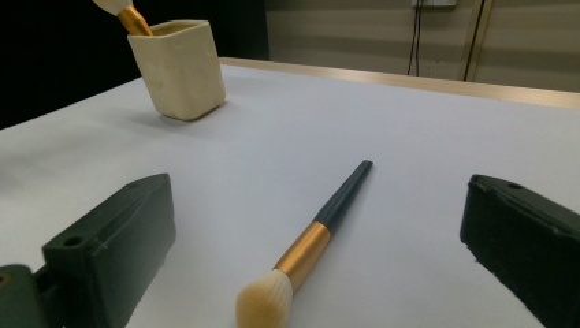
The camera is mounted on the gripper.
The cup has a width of 97 mm.
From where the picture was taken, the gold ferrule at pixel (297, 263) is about 175 mm away.
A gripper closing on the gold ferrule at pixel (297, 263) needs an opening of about 18 mm.
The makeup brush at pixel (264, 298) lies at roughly 151 mm from the camera.
